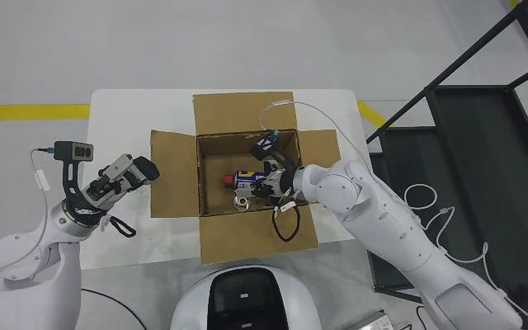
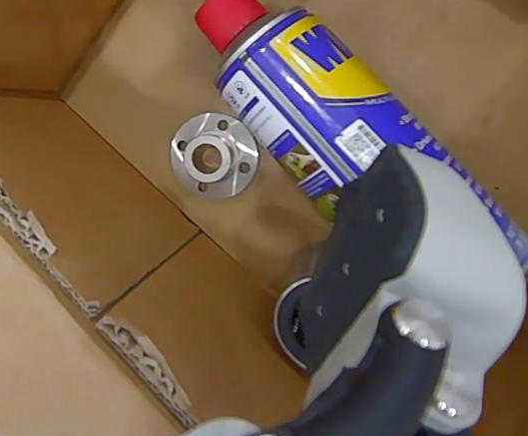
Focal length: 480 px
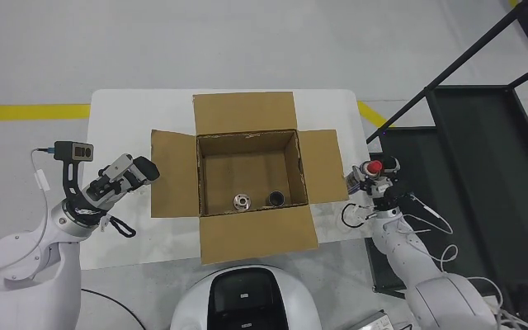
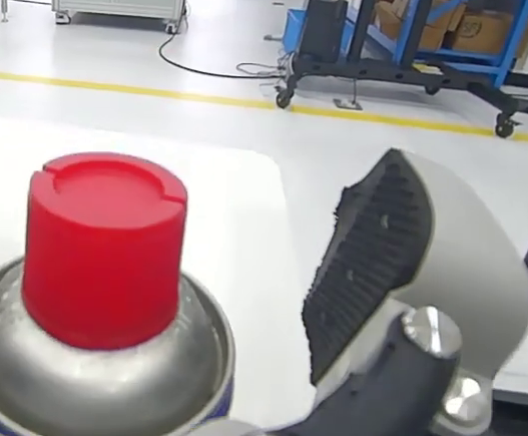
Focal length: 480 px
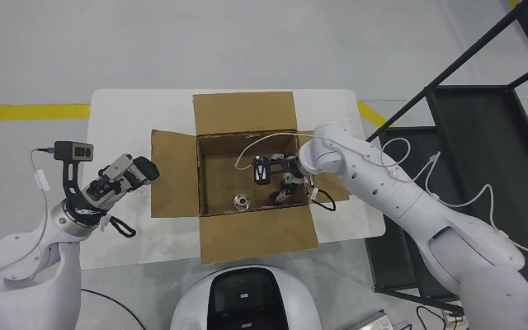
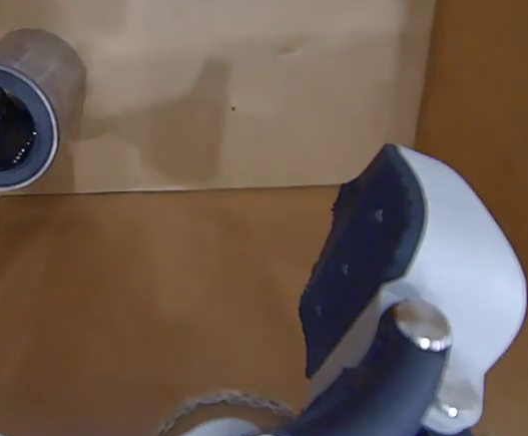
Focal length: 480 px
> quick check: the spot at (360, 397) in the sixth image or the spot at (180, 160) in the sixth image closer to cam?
The spot at (360, 397) in the sixth image
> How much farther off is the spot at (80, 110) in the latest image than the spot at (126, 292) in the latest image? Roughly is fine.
Approximately 32 millimeters
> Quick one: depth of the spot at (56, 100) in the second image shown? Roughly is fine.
Approximately 312 millimeters
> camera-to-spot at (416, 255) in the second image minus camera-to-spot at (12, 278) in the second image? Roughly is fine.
Approximately -92 millimeters
